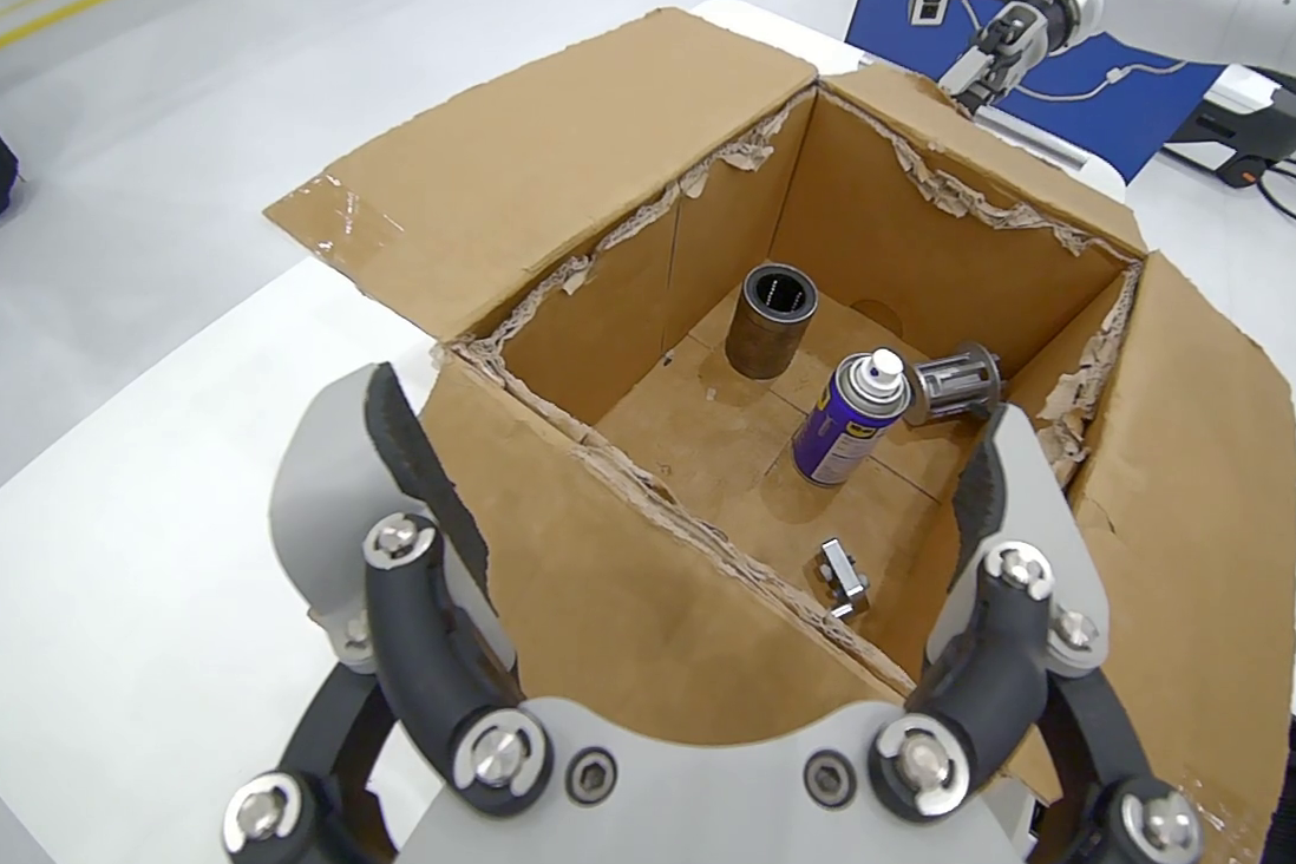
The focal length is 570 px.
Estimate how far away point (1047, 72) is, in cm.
98.2
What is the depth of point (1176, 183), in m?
2.038
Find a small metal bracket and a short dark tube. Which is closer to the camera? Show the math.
Small metal bracket: pixel (843, 578), depth: about 32.3 cm
Short dark tube: pixel (774, 321), depth: about 35.9 cm
Comparison: 32.3 < 35.9
Closer: small metal bracket
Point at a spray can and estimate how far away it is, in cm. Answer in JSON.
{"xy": [852, 418], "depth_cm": 31.1}
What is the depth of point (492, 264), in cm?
23.2
